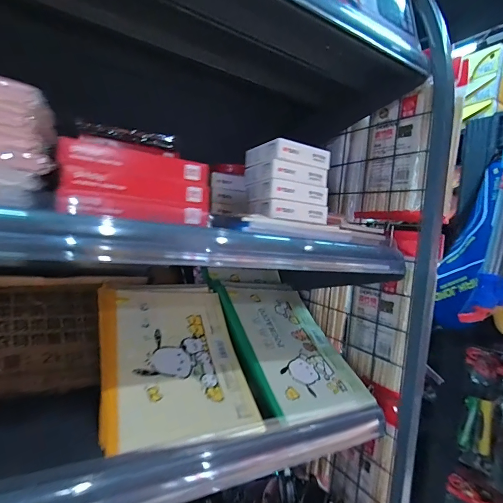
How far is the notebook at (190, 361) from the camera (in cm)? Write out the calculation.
Edge pixels: (179, 285), (179, 445)
Actual span ≈ 22.6 cm
Span in the image = 445 - 285 = 160 px
Focal length ≈ 350 px
Depth = focal length * actual span / span in the image = 350 * 22.6 / 160 = 49.4 cm
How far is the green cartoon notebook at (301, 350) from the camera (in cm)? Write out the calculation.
Edge pixels: (211, 280), (374, 403)
Actual span ≈ 34.4 cm
Span in the image = sqrt((374 - 211)^2 + (403 - 280)^2) = 204 px
Depth = focal length * actual span / span in the image = 350 * 34.4 / 204 = 59.0 cm
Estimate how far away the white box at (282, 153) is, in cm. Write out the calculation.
Edge pixels: (245, 152), (330, 155)
Actual span ≈ 11.8 cm
Span in the image = sqrt((330 - 245)^2 + (155 - 152)^2) = 85 px
Depth = focal length * actual span / span in the image = 350 * 11.8 / 85 = 48.6 cm
